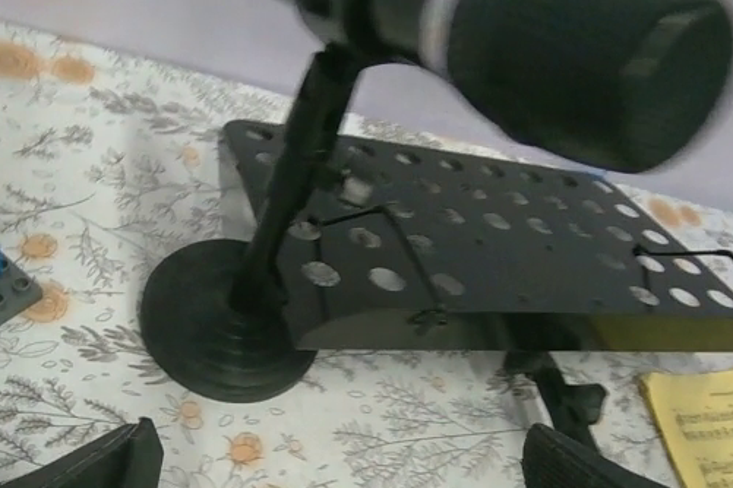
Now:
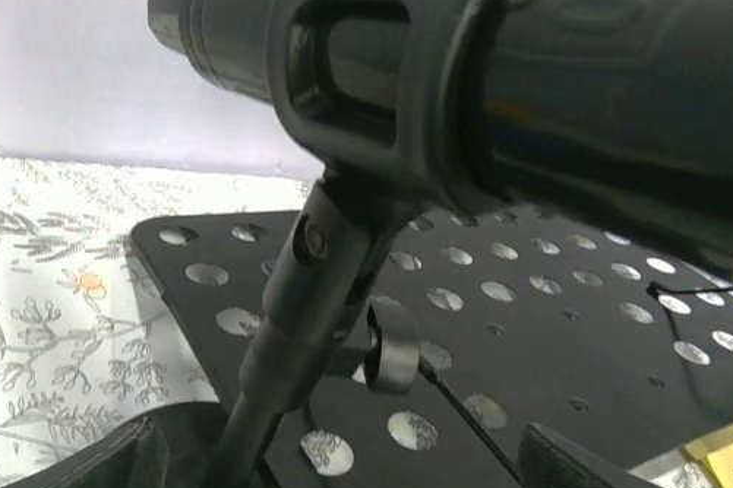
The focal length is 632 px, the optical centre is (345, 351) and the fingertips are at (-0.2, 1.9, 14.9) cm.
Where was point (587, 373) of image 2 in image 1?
[542, 284]
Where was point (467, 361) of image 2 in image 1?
[447, 254]
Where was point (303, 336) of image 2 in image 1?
[303, 151]
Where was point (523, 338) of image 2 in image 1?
[500, 252]
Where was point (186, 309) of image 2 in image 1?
[252, 178]
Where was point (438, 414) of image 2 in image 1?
[408, 274]
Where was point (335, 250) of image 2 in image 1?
[315, 95]
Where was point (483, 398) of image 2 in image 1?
[449, 276]
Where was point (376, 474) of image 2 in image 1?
[353, 292]
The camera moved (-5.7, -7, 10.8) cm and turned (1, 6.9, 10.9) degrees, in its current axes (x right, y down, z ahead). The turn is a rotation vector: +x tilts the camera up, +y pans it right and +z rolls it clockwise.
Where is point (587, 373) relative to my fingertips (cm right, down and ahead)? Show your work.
In image 1: (542, 284)
Lens distortion: small
With the camera's turn undone = (542, 284) rotated by (-1, -6.9, -10.9) degrees = (447, 269)
Parallax in x = 447 − 587 = -140 px
Pixels from centre = 447 − 345 = 102 px
Depth = (focal length × move right − pixels from centre × move ahead) ÷ parallax = (632 × (-5.7) − 102 × 10.8) ÷ (-140) = (-3602.4 − 1101.6) ÷ (-140) = -4704 ÷ (-140) = 33.6 cm
Right of the camera = (x − centre x) × depth ÷ focal length = (587 − 345) × 33.6 ÷ 632 = 12.9 cm
Down from the camera = (y − centre y) × depth ÷ focal length = (373 − 351) × 33.6 ÷ 632 = 1.2 cm
Offset = (right, down, depth) − fingertips = (12.9, 1.2, 33.6) − (-0.2, 1.9, 14.9) = (13.1, -0.7, 18.7) cm
Between the fingers? no
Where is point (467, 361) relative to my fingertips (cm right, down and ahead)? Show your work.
In image 1: (447, 254)
Lens distortion: small
With the camera's turn undone = (447, 254) rotated by (-1, -6.9, -10.9) degrees = (352, 256)
Parallax in x = 352 − 467 = -115 px
Pixels from centre = 352 − 345 = 7 px
Depth = (focal length × move right − pixels from centre × move ahead) ÷ parallax = (632 × (-5.7) − 7 × 10.8) ÷ (-115) = (-3602.4 − 75.6) ÷ (-115) = -3678 ÷ (-115) = 32.0 cm
Right of the camera = (x − centre x) × depth ÷ focal length = (467 − 345) × 32.0 ÷ 632 = 6.2 cm
Down from the camera = (y − centre y) × depth ÷ focal length = (361 − 351) × 32.0 ÷ 632 = 0.5 cm
Offset = (right, down, depth) − fingertips = (6.2, 0.5, 32.0) − (-0.2, 1.9, 14.9) = (6.4, -1.4, 17.1) cm
Between the fingers? no
